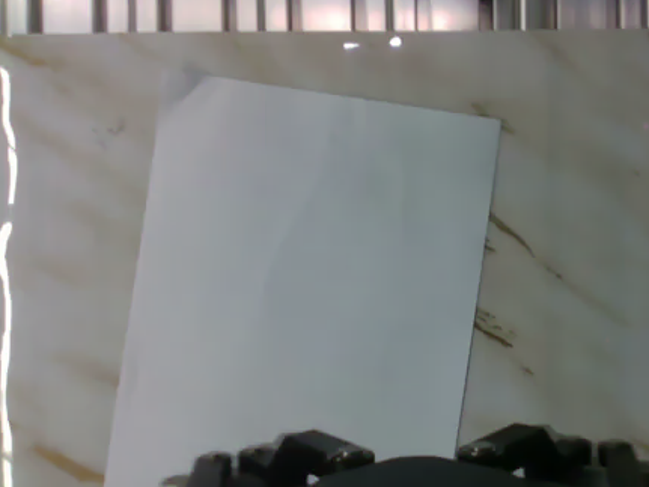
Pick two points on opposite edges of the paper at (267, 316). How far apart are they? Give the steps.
Real span ~ 20.8 cm
Opposite edges: (133, 296), (468, 346)
Apparent span = sqrt((468 - 133)**2 + (346 - 296)**2) = 339 px
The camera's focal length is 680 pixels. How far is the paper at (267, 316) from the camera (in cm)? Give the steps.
Depth = focal length * real span / apparent span = 680 * 20.8 / 339 = 41.7 cm
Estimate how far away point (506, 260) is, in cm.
42.2
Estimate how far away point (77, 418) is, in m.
0.418
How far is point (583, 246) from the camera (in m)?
0.423
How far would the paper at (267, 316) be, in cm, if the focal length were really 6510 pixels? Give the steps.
Depth = focal length * real span / apparent span = 6510 * 20.8 / 339 = 399.4 cm
